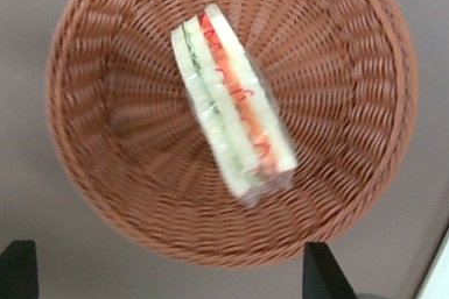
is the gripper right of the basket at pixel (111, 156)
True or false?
True
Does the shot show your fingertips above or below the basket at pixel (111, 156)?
Below
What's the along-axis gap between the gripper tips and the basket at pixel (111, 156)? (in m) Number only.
0.241
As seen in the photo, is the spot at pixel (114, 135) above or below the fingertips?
Above
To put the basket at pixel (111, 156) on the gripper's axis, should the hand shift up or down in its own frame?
down
